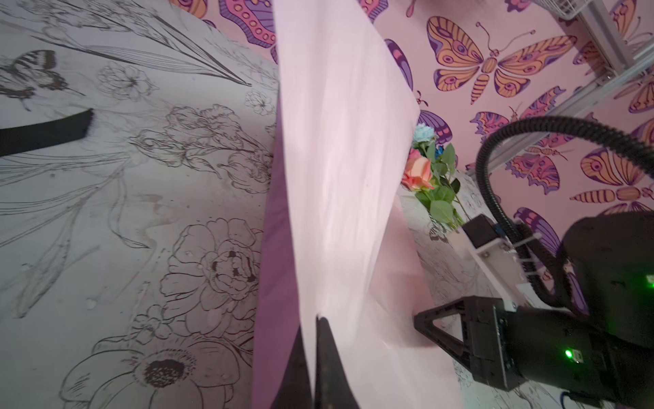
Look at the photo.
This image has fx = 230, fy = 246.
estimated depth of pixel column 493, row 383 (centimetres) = 19.1
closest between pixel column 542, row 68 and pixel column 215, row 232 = pixel column 215, row 232
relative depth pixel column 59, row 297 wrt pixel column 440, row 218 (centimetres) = -33.3
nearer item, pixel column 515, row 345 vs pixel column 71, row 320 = pixel column 71, row 320
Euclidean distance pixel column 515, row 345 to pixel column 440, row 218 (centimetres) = 30.6
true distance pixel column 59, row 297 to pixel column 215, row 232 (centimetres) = 10.8
